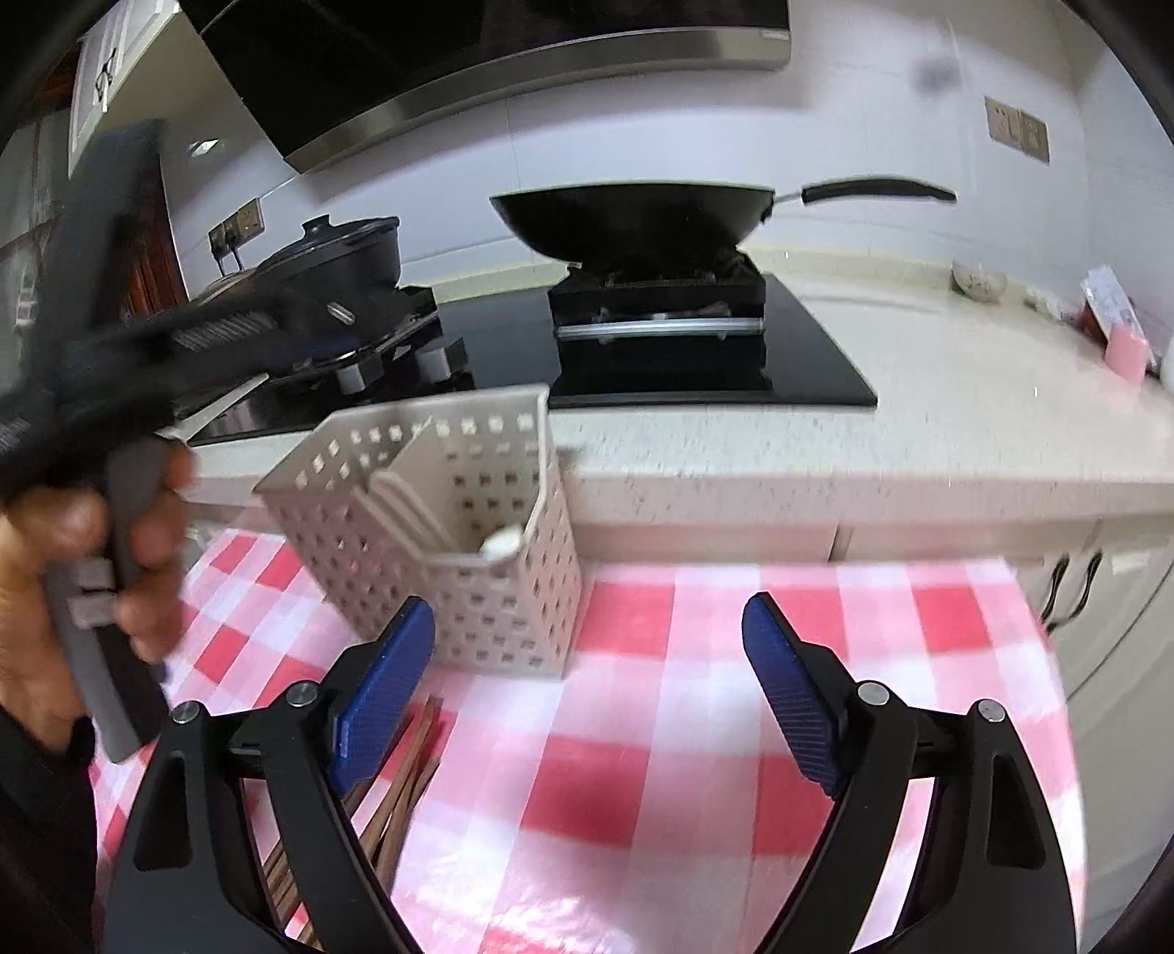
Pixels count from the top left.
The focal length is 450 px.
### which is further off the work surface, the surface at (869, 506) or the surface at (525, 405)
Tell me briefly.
Of the surface at (869, 506) and the surface at (525, 405), the surface at (525, 405) is higher.

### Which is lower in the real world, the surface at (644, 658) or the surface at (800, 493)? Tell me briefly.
The one that's lower is the surface at (644, 658).

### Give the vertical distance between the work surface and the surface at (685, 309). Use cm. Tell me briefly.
Relative to the work surface, the height of the surface at (685, 309) is 12.4 centimeters.

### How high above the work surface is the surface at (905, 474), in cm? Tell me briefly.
Relative to the work surface, the height of the surface at (905, 474) is 9.4 centimeters.

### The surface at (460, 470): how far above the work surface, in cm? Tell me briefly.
Measured up from the work surface, the surface at (460, 470) is at 10.3 centimeters.

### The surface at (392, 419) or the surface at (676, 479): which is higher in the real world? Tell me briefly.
The one that's higher is the surface at (392, 419).

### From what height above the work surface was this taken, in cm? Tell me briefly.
The lens's height over the work surface is 23.3 centimeters.

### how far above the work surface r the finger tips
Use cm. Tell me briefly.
To bring its tips level with the work surface, the hand must descend 12.9 centimeters.

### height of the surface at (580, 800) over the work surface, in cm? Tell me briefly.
The surface at (580, 800) is 0.0 centimeters above the work surface.

